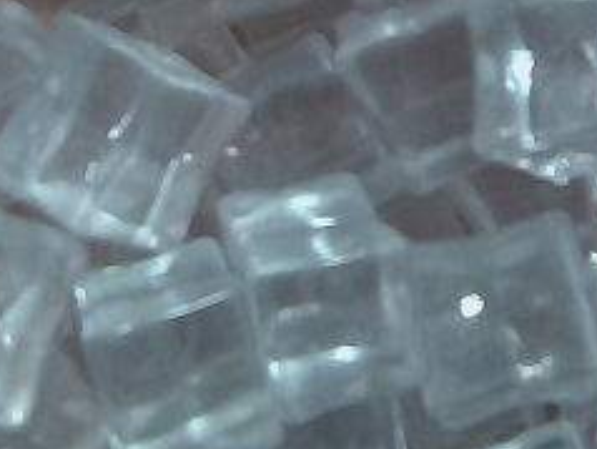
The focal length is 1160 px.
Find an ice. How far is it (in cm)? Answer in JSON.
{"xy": [114, 146], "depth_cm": 14.9}
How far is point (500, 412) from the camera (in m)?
0.153
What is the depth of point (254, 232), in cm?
14.8
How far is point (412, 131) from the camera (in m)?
0.159
